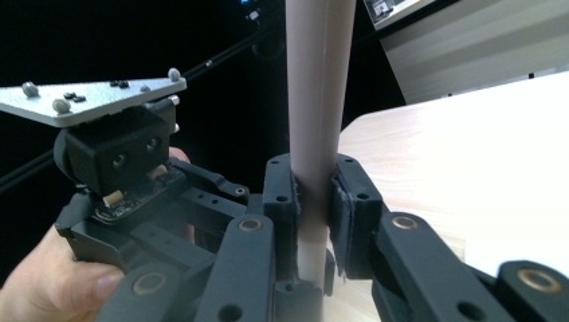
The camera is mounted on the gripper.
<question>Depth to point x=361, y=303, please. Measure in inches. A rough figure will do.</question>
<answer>It's about 10 in away.</answer>
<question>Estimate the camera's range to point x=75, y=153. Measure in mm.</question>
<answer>Somewhere near 130 mm.</answer>
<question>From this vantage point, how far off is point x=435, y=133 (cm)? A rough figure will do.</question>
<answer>43 cm or so.</answer>
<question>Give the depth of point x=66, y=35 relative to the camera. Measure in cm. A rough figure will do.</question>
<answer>That's 101 cm.</answer>
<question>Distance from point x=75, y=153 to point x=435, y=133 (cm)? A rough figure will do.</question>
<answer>Just about 44 cm.</answer>
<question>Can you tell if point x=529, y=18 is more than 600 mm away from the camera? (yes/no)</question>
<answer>Yes</answer>
